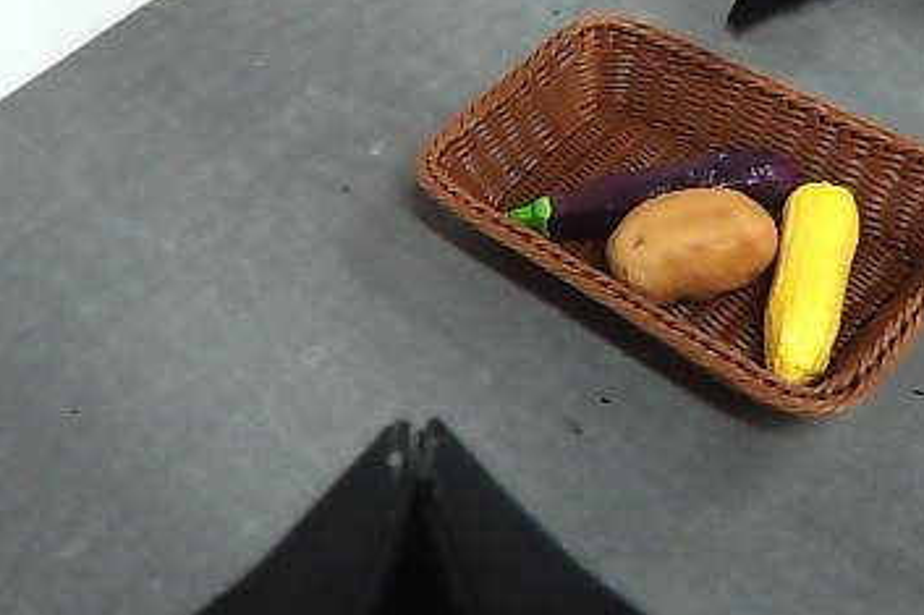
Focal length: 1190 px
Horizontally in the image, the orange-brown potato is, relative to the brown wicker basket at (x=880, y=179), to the left.
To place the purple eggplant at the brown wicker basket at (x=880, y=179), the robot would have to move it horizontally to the right in the image.
